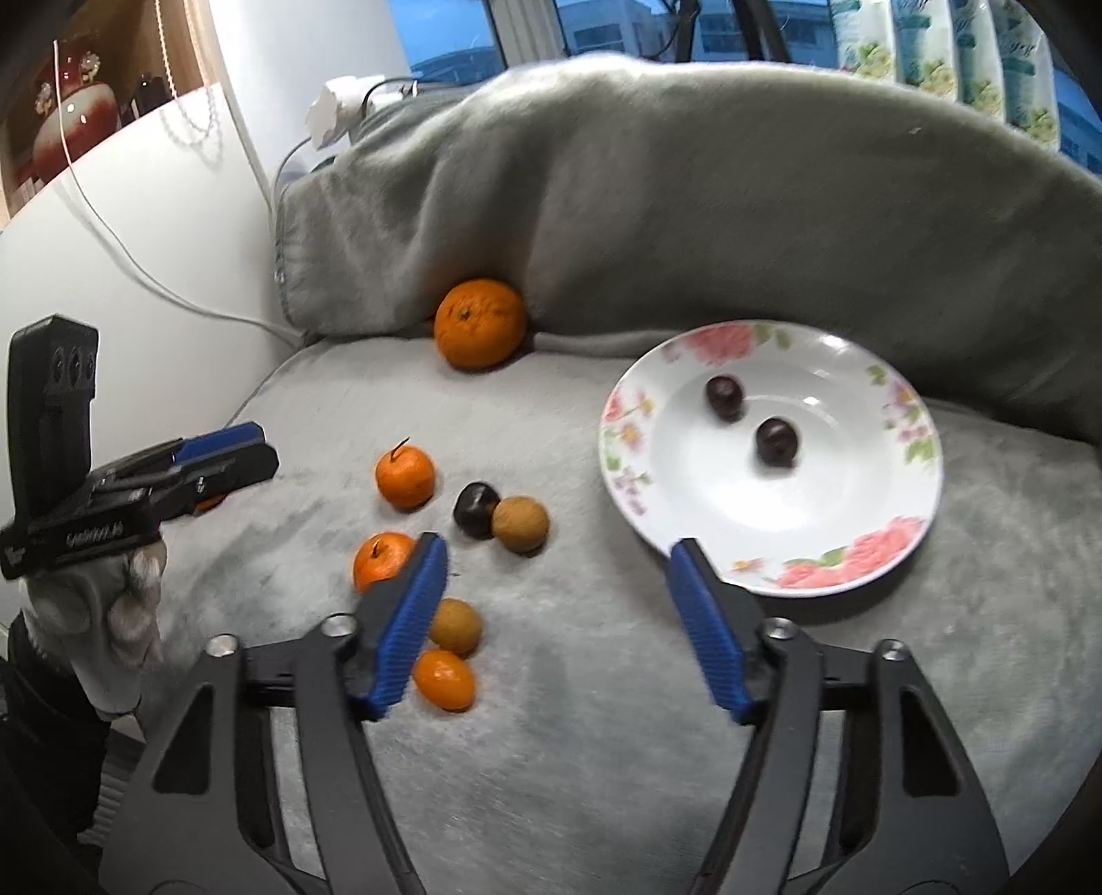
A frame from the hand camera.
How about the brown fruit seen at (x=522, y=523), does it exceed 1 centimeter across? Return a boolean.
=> True
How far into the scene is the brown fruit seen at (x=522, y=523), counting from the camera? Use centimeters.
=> It's 19.4 centimeters away.
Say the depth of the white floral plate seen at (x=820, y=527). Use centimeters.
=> 16.4 centimeters.
